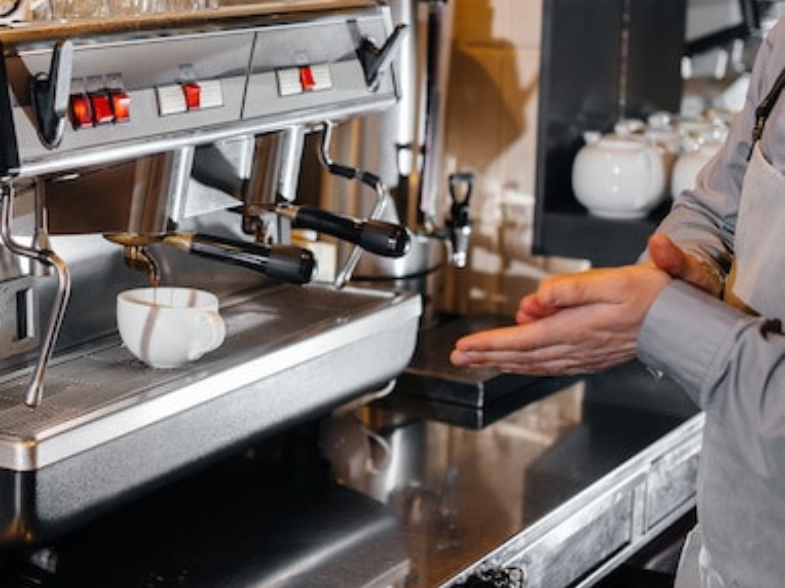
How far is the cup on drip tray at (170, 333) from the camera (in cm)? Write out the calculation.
Opposite edges: (116, 326), (225, 326)
True size ~ 10.3 cm
Size in the image = 225 - 116 = 109 px
Focal length ~ 1730 px
Depth = focal length * true size / size in the image = 1730 * 10.3 / 109 = 163.5 cm
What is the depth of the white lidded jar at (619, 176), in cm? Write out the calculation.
Opposite edges: (571, 176), (667, 176)
True size ~ 13.4 cm
Size in the image = 667 - 571 = 96 px
Depth = focal length * true size / size in the image = 1730 * 13.4 / 96 = 241.5 cm
